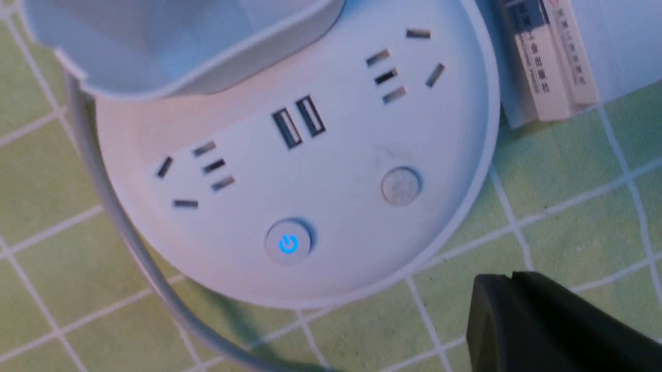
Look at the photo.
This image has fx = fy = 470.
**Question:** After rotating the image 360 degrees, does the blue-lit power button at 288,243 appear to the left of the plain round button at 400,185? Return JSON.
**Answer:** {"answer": "yes"}

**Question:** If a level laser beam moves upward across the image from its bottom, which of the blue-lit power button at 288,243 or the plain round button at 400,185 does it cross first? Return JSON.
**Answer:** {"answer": "the blue-lit power button"}

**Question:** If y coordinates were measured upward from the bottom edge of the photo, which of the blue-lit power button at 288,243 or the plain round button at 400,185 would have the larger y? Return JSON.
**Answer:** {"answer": "the plain round button"}

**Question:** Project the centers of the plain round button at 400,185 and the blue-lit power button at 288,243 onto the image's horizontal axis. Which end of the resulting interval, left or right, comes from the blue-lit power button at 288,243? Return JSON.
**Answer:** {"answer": "left"}

